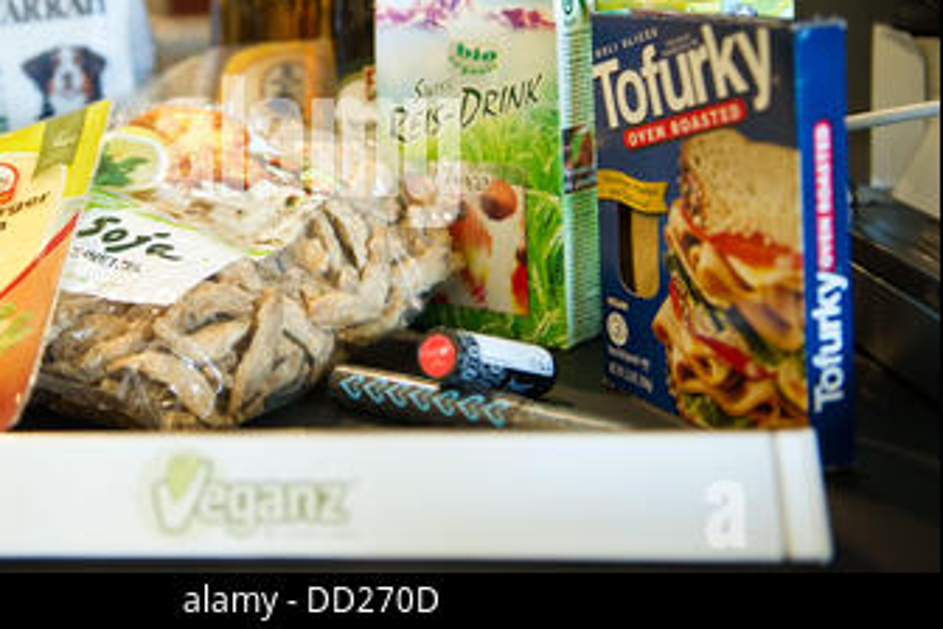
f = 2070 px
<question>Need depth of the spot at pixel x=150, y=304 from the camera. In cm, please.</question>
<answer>The z-distance from the camera to the spot at pixel x=150, y=304 is 92.5 cm.</answer>
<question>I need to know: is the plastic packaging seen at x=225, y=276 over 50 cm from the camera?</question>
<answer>yes</answer>
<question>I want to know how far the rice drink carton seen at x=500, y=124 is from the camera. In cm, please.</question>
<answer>Looking through the camera, the rice drink carton seen at x=500, y=124 is about 100.6 cm away.</answer>
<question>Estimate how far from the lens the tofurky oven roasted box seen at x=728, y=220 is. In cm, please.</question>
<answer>The estimated depth of the tofurky oven roasted box seen at x=728, y=220 from the camera is 85.8 cm.</answer>
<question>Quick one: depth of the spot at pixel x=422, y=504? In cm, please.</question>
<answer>From the look of it, the spot at pixel x=422, y=504 is 77.5 cm from the camera.</answer>
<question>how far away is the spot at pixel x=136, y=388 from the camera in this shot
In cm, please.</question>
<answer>The camera sees the spot at pixel x=136, y=388 at a depth of 91.3 cm.</answer>
